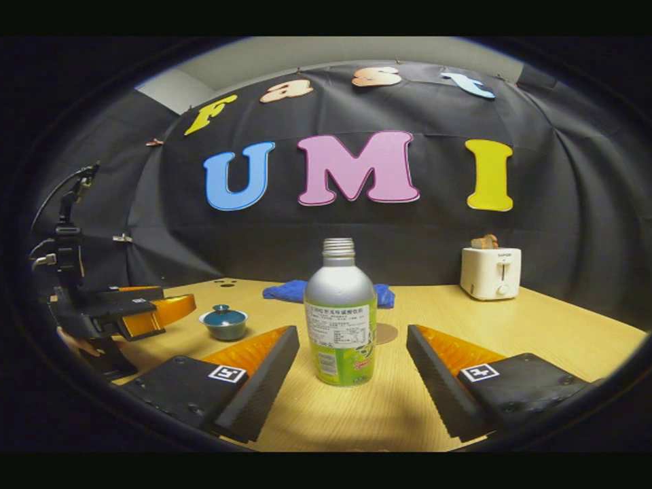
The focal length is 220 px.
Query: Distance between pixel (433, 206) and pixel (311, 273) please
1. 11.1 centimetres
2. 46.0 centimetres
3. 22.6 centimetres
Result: 2
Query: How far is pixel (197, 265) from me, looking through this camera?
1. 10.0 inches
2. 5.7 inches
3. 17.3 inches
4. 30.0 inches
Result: 4
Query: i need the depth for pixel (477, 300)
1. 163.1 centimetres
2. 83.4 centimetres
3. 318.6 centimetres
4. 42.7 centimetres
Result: 4
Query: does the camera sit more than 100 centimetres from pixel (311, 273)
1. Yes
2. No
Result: 2
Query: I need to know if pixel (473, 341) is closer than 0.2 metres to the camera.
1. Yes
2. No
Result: 2
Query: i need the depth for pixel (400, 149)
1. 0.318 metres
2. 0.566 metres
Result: 2
